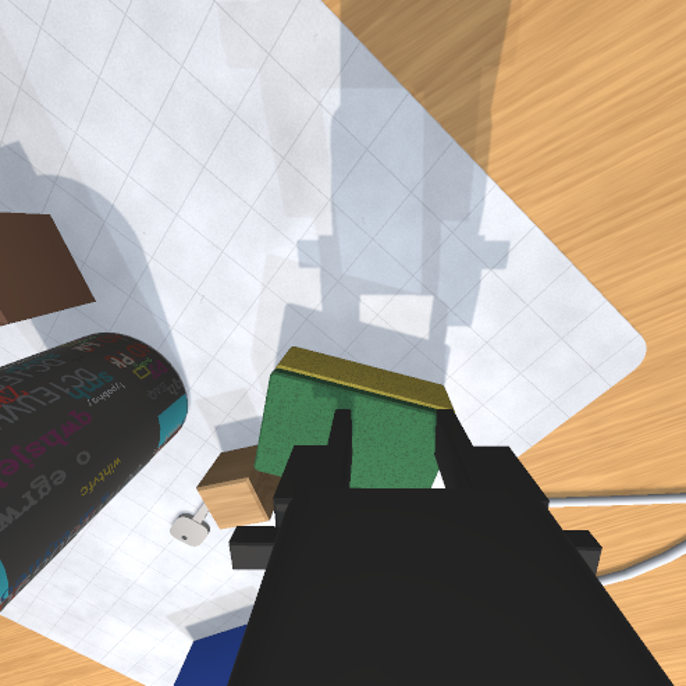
If you stretched a string from the spot at pixel [74, 224] straight to the can at pixel [57, 452], how long would it be?
11.2 cm
What's the spatial distance between the block at pixel [20, 270] and the sponge at pixel [376, 407]?
16.5 cm
How far off is the key at pixel [191, 528] from whoever took this picture?
22.3 cm
distance from camera to the sponge at pixel [376, 407]?
13.8 cm
which one closer to camera, the spot at pixel [386, 209] or the cube at pixel [238, 489]?
the spot at pixel [386, 209]
Please tell me the depth of the spot at pixel [106, 678] as seen from the camera.
31.1 cm
What is the direct line distance between the key at pixel [191, 528] and the cube at pixel [238, 489]?
9.0 cm
depth of the block at pixel [20, 270]
14.2 cm
